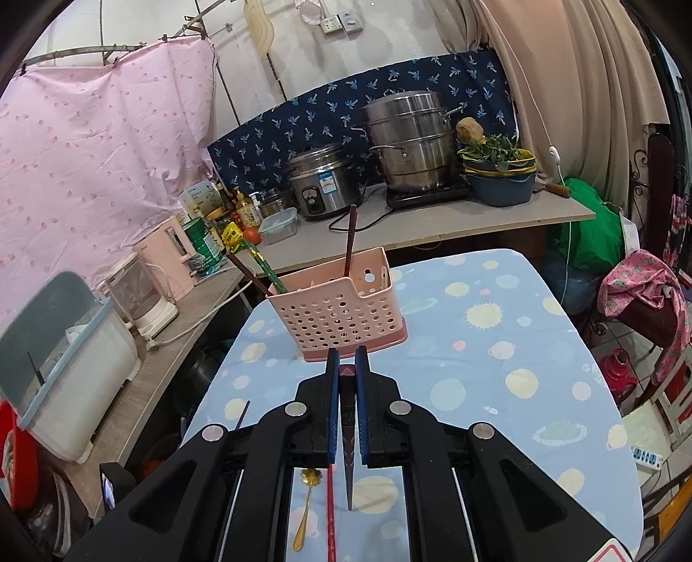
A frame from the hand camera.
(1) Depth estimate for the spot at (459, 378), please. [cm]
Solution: About 32.7 cm
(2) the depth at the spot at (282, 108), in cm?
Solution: About 96.6 cm
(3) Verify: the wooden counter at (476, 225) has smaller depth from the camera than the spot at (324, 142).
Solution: Yep
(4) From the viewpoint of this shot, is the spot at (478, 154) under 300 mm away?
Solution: Nope
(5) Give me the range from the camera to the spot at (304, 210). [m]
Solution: About 0.972 m
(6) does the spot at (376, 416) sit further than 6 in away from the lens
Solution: Nope
